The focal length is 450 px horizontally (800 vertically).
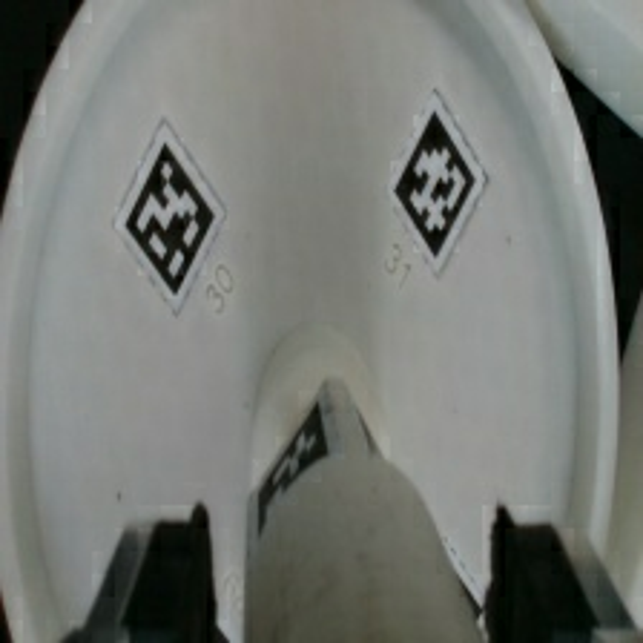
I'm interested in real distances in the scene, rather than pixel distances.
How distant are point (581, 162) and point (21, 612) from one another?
195 millimetres

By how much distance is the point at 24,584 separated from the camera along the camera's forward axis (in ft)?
0.468

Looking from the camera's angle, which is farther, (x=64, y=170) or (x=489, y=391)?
(x=489, y=391)

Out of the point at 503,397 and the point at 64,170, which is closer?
the point at 64,170

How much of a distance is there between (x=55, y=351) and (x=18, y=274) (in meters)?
0.020

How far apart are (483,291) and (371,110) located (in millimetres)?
54

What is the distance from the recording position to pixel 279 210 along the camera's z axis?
15.2 centimetres

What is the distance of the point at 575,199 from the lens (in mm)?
151

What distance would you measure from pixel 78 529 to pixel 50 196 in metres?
0.063

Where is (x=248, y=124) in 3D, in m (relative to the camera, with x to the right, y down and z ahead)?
(-0.026, -0.035, 0.149)

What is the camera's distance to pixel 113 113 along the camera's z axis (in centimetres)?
14.4

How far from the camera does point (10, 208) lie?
0.131 metres

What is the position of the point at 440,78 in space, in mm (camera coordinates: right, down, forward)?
(39, -45, 153)

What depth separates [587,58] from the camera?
15.0 centimetres

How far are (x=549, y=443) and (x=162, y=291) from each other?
0.462 feet

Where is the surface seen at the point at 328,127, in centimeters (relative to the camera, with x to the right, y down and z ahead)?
(0.1, -3.6, 15.2)

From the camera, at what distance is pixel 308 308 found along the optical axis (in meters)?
0.156

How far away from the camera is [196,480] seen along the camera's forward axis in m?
0.157

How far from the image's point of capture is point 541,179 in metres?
0.157
